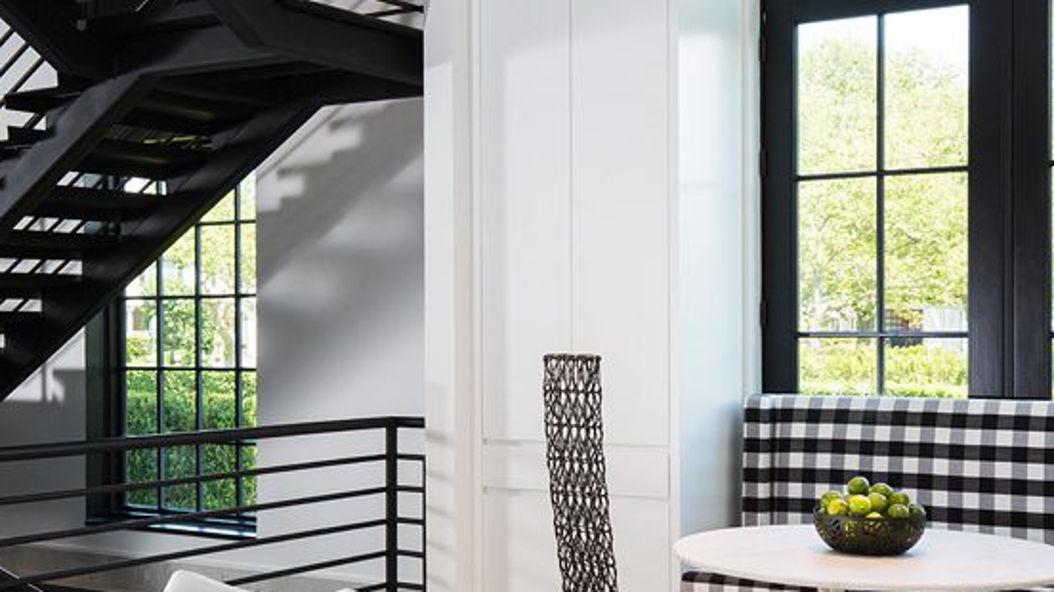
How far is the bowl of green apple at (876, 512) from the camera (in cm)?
359.4
